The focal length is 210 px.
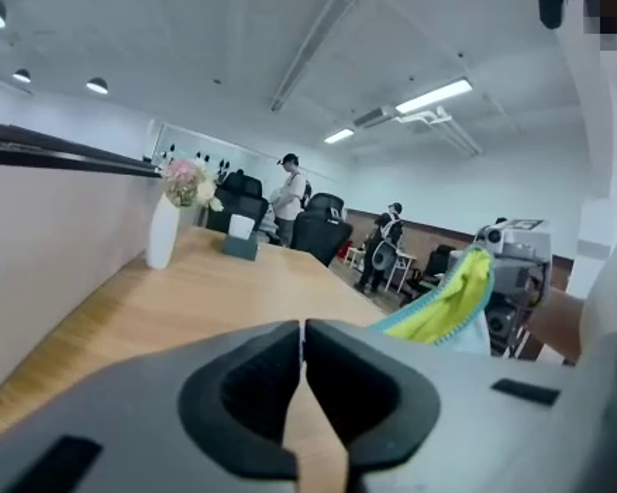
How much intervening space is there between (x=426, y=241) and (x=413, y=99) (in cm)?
245.9

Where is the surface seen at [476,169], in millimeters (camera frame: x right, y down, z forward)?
(2797, -1177, 2848)

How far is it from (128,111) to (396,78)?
5.643 m

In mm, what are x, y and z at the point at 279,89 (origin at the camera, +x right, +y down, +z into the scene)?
(-588, -3277, 3692)

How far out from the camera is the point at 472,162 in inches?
114.52

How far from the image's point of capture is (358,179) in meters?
5.470

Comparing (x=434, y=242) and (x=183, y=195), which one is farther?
(x=434, y=242)

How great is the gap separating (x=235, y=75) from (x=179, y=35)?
1465 millimetres

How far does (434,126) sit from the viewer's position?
2548 millimetres

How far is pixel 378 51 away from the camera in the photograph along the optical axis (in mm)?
2113

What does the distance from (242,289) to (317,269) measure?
52.0 centimetres

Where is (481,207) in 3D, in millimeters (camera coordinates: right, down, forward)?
(2703, -526, 2784)

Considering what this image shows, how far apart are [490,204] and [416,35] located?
2587 millimetres

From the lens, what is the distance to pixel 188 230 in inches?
37.08

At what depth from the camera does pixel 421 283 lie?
2979 mm

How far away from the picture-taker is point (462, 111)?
246.7cm

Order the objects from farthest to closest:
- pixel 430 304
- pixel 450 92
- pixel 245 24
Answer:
pixel 245 24
pixel 450 92
pixel 430 304

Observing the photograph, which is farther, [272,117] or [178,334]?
[272,117]

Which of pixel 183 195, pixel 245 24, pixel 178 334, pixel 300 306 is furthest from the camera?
pixel 245 24

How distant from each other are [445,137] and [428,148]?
104.7 centimetres

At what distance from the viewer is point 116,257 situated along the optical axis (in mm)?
375

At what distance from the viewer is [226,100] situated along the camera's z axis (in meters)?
4.226

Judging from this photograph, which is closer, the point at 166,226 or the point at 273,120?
the point at 166,226
